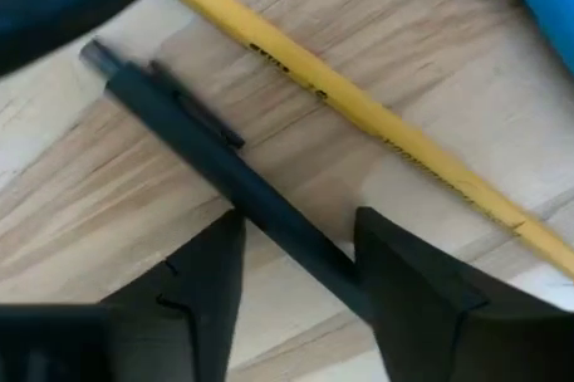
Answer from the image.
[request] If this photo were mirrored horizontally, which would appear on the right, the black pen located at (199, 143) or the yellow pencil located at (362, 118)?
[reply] the black pen
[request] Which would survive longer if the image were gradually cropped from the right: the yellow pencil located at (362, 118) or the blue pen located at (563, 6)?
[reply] the yellow pencil
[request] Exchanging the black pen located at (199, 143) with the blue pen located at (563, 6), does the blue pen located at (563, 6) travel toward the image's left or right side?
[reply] left
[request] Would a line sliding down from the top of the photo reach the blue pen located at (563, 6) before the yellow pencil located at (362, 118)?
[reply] yes
